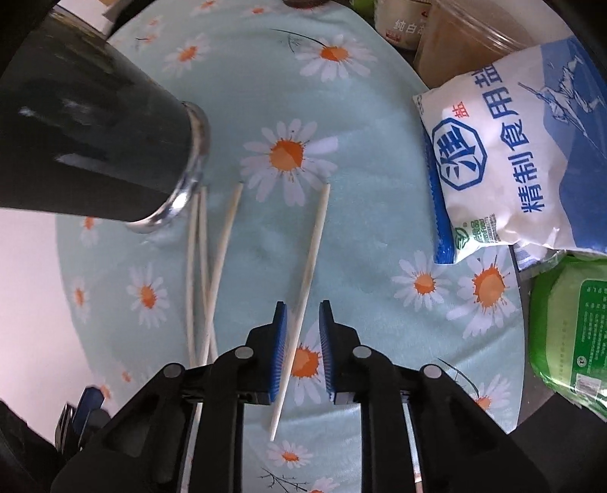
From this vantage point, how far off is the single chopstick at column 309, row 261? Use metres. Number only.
0.14

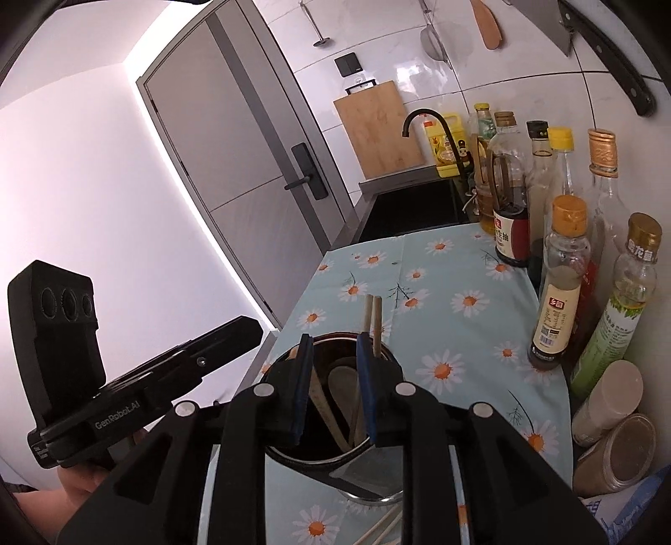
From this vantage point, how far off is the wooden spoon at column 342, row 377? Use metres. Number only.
0.20

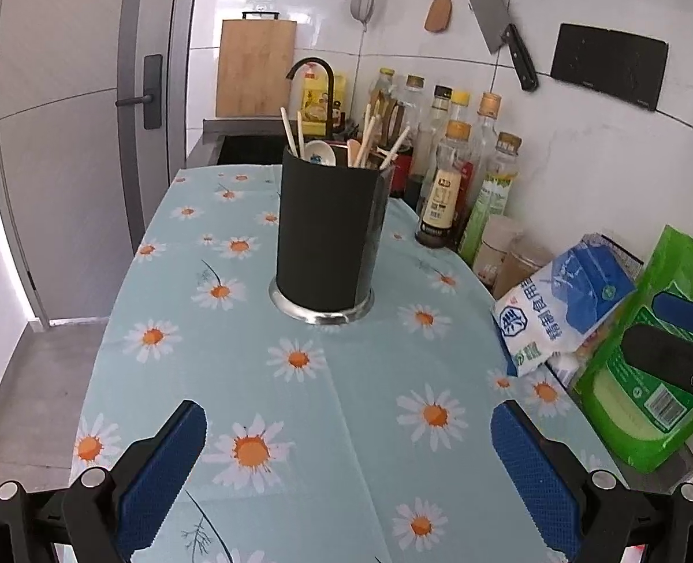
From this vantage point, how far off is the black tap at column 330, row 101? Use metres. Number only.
1.05

